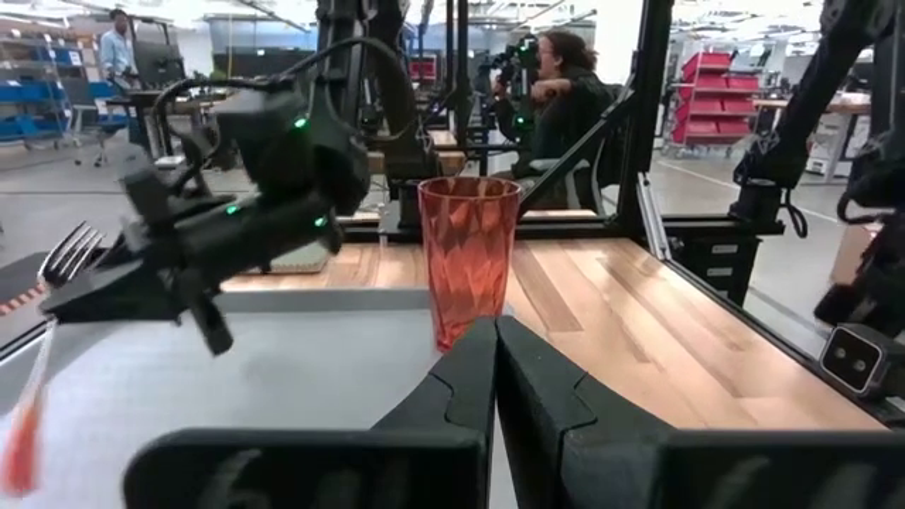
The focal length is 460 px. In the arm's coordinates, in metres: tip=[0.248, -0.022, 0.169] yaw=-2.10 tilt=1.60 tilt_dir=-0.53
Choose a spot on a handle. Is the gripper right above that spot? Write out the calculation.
Handle: pixel (21, 439)
Spot straight below the gripper: below the picture
Offset right in the picture ≈ -0.332 m
Offset up in the picture ≈ 0.175 m
Picture right, in the arm's axes = (cos(yaw), sin(yaw)) = (cos(-2.10), sin(-2.10)) = (-0.505, -0.863)
Picture up, in the arm's axes = (-sin(yaw), cos(yaw)) = (0.863, -0.505)
Move = offset right × picture right + offset up × picture up = -0.332 × (-0.505, -0.863) + 0.175 × (0.863, -0.505) = (0.319, 0.198) m
Goal = tip + move = (0.248, -0.022) + (0.319, 0.198) = (0.567, 0.176) m
Length of the move = √(0.319² + 0.198²) = 0.375 m
Lined up (within 0.02 m)? 0.375 ≥ 0.02, so no
